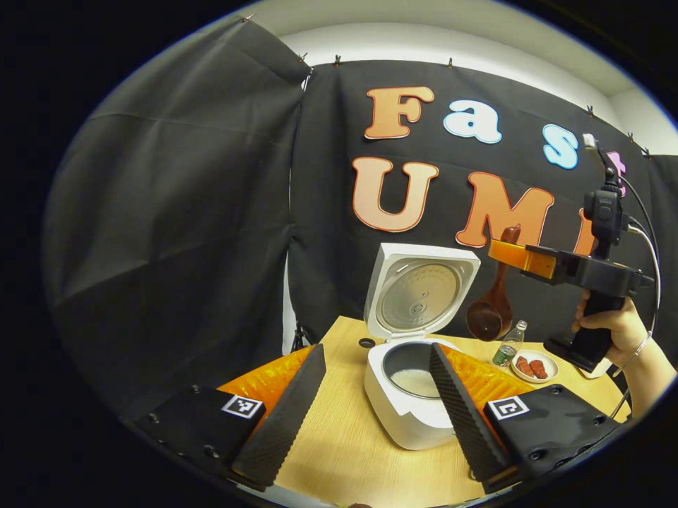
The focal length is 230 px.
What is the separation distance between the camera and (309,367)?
0.119 m

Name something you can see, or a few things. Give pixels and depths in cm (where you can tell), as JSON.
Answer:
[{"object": "white container", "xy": [599, 367]}, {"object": "wooden table", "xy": [348, 458]}, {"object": "white rice cooker", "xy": [412, 422], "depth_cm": 22.6}, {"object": "wooden spoon", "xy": [489, 318], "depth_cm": 27.1}, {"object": "small dark disc", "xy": [364, 343], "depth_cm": 68.5}, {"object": "small bottle", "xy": [508, 346], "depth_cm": 43.2}]

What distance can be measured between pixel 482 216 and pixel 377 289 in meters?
0.563

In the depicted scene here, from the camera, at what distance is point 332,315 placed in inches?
41.94

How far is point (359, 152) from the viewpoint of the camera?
0.802 m

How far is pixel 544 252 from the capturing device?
0.490 ft

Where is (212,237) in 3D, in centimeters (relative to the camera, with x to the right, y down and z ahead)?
(-40.6, -6.0, 63.7)

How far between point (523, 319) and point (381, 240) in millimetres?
715

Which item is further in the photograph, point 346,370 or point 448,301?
point 346,370

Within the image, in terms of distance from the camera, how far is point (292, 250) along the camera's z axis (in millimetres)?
997

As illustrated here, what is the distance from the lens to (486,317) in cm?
27.7

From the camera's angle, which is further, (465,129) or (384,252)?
(465,129)

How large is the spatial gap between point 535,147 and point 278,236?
1135 mm

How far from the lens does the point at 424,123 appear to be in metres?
0.677

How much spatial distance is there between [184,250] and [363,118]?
835 mm

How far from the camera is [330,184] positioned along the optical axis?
88.7 centimetres

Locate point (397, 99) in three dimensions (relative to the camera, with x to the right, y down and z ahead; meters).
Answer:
(0.202, -0.716, 0.688)

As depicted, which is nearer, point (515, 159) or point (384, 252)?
point (384, 252)
